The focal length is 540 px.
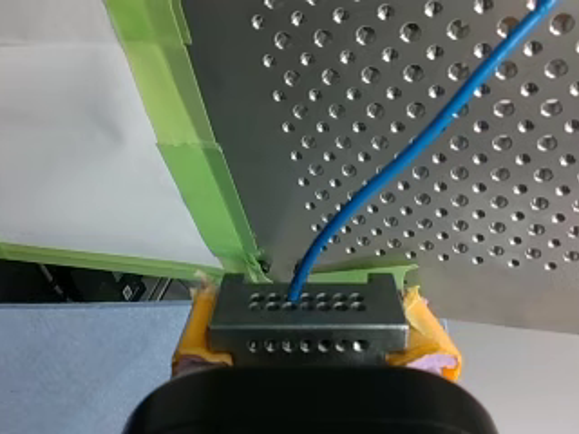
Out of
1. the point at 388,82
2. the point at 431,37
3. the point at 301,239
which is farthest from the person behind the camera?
the point at 301,239

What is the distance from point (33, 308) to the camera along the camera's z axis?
47.5 centimetres

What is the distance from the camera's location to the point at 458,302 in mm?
369

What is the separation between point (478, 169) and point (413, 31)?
0.08m

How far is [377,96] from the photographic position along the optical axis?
0.27 metres

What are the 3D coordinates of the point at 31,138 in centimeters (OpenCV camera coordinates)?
(-17.9, -5.5, 38.4)

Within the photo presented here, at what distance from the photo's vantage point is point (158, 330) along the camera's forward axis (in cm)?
46.8

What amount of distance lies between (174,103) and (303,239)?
123 millimetres

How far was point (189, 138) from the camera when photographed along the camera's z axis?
332 mm

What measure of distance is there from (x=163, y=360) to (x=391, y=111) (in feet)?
1.07

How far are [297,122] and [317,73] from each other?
0.03 meters

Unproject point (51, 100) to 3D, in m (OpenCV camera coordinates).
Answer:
(-0.150, -0.073, 0.349)

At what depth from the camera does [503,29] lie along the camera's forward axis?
22.9cm

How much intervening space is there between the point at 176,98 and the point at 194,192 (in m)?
0.08

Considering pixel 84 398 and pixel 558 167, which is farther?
pixel 84 398

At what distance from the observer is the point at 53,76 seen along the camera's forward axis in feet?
1.09

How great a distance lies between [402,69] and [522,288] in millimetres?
169

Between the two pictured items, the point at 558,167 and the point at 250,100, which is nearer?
the point at 558,167

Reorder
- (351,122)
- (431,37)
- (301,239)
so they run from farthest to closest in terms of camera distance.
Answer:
(301,239), (351,122), (431,37)

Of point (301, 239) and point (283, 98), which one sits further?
point (301, 239)

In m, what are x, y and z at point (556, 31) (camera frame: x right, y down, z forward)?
(0.109, -0.075, 0.223)

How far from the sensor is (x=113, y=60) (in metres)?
0.31

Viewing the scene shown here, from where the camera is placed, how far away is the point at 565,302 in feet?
1.11
